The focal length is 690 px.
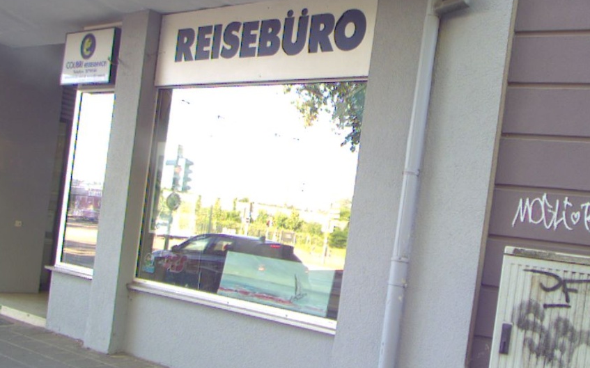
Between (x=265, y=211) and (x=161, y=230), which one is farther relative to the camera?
(x=265, y=211)

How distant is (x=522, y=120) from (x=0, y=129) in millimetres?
7096

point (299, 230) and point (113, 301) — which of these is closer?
point (113, 301)

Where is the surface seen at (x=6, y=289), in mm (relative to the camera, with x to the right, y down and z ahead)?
(-3801, 1351, 9227)

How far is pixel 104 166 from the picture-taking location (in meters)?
7.17

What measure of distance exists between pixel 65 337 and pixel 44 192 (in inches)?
120

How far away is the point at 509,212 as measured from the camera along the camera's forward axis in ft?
14.0

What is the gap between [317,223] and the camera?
385 inches

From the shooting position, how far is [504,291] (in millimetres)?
4145

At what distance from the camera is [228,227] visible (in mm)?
10171

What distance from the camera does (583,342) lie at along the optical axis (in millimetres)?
3603

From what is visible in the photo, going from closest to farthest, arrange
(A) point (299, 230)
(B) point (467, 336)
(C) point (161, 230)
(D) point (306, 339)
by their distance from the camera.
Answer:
(B) point (467, 336) → (D) point (306, 339) → (C) point (161, 230) → (A) point (299, 230)

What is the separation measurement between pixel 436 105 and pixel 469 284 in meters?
1.17

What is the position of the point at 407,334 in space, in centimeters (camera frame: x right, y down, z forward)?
(75, 96, 446)

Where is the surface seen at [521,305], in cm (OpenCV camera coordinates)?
(129, 66, 381)

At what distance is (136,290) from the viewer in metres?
6.44

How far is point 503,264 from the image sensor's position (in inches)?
165

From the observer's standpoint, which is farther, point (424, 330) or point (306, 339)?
point (306, 339)

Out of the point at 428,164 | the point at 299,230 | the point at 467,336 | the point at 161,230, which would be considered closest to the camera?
the point at 467,336

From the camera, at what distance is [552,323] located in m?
3.71

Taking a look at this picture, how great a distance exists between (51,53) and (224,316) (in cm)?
540

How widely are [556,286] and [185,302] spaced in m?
3.45

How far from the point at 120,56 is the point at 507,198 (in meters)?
4.19
